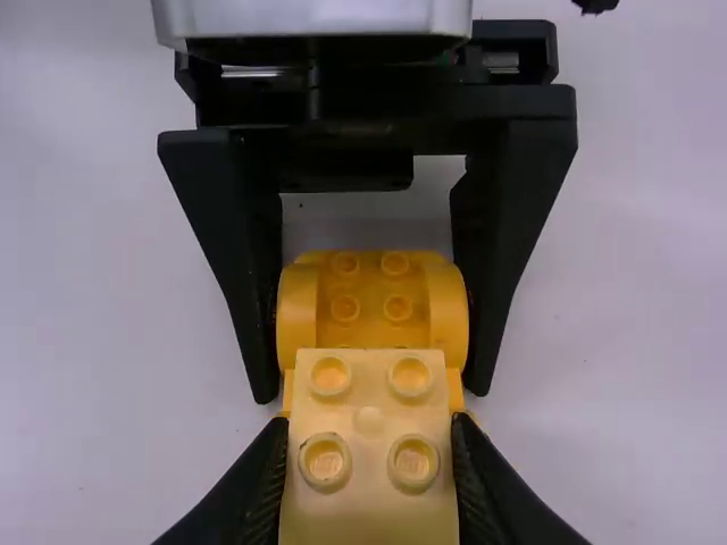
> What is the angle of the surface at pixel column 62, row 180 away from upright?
90 degrees
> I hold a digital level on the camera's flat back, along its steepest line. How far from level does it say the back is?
31 degrees
